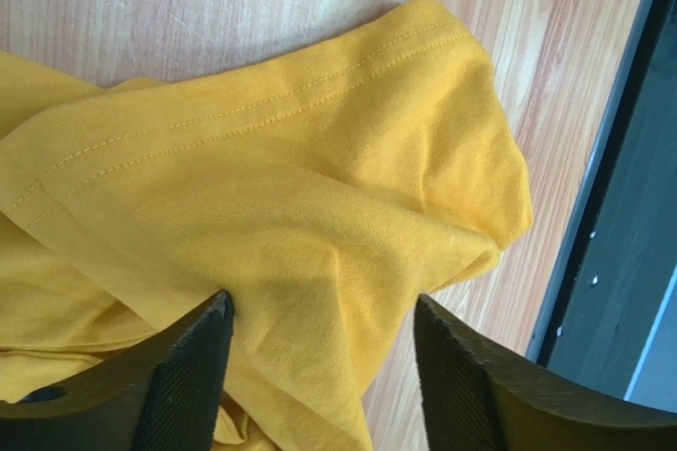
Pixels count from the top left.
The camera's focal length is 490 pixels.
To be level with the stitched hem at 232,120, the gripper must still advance 6cm.
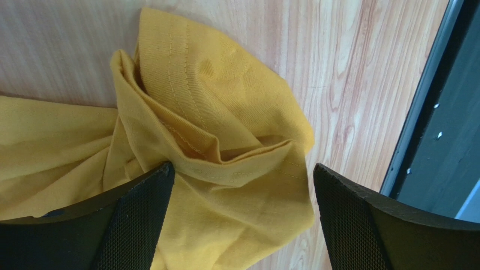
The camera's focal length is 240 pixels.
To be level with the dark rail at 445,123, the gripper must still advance 7cm.
